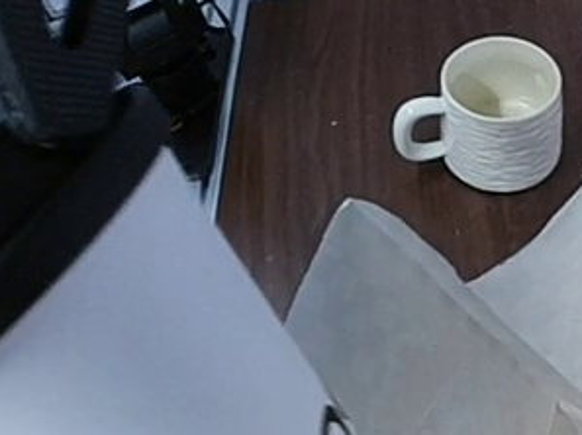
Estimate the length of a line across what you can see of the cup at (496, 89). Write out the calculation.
Real size ≈ 12.1 cm
Endpoints: (459, 179), (518, 40)
Apparent size = √((518 − 459)² + (179 − 40)²) = 151 px
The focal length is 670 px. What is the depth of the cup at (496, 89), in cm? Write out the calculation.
Distance from the camera = focal length × real size ÷ apparent size = 670 × 12.1 ÷ 151 = 53.7 cm
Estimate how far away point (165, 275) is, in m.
0.108
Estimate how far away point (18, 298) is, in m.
0.084
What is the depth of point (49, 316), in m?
0.089
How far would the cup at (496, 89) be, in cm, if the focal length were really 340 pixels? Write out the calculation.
Distance from the camera = focal length × real size ÷ apparent size = 340 × 12.1 ÷ 151 = 27.2 cm
